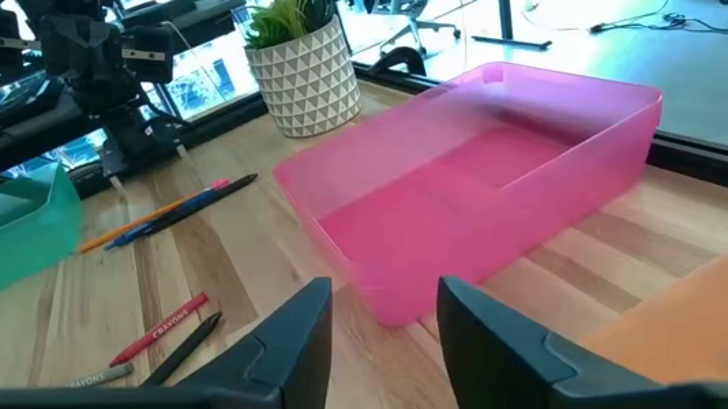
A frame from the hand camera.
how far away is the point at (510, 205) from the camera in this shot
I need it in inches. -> 11.0 inches
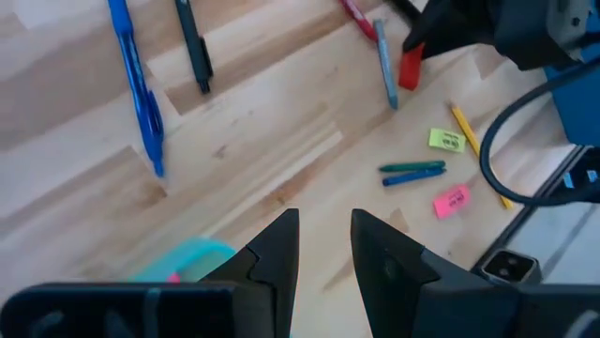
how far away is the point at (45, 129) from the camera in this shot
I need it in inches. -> 7.4 inches
